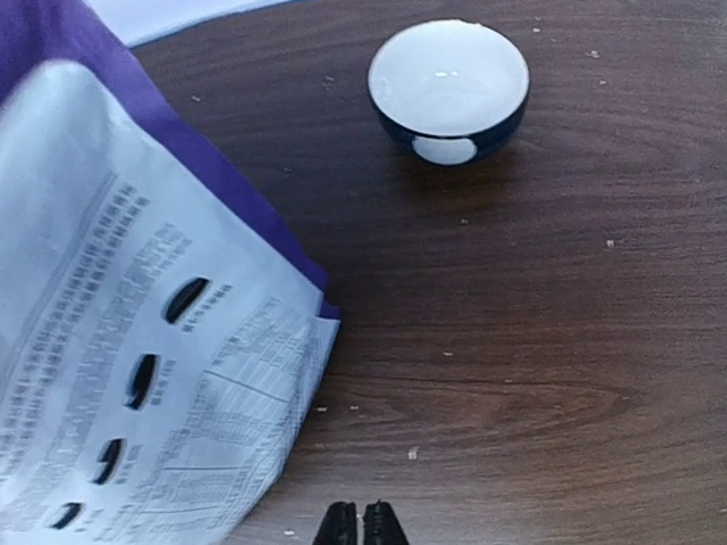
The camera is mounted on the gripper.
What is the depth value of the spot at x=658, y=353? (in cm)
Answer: 25.4
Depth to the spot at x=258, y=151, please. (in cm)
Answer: 37.4
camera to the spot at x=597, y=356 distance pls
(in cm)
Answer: 26.4
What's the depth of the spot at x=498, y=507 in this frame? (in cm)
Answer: 24.6
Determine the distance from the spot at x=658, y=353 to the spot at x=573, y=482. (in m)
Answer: 0.102
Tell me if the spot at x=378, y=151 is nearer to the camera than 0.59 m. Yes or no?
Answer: Yes
